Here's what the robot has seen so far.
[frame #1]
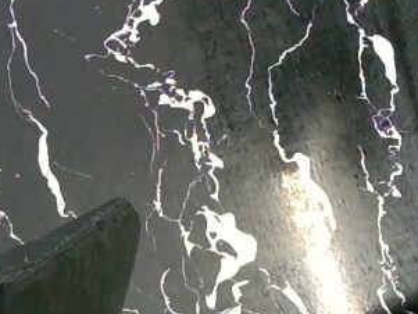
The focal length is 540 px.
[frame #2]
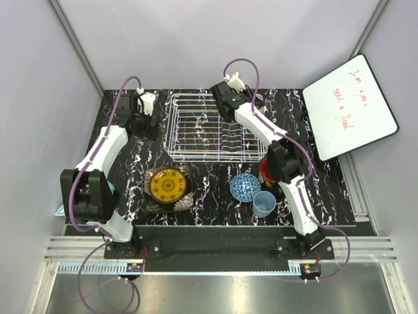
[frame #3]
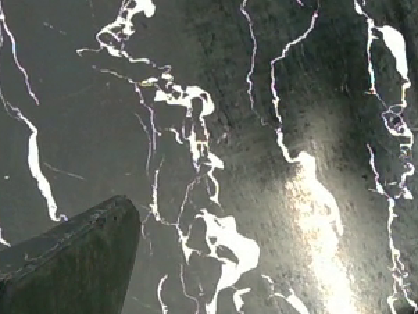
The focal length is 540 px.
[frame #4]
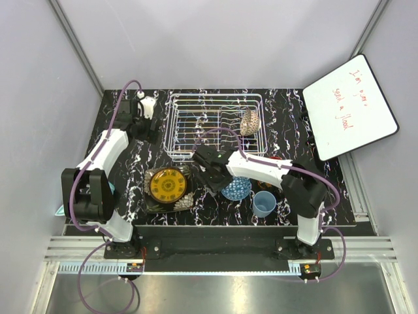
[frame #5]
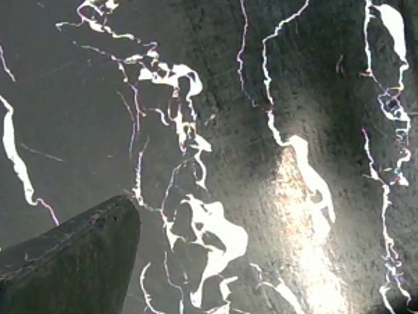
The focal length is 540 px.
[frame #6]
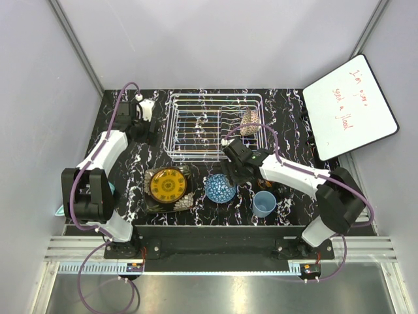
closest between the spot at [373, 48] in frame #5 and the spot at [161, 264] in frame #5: The spot at [373, 48] in frame #5
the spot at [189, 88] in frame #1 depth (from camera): 12 inches
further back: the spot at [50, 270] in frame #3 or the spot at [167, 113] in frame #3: The spot at [167, 113] in frame #3
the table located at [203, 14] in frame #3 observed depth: 11 inches
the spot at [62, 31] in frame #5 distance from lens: 11 inches
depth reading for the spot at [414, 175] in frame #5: 10 inches
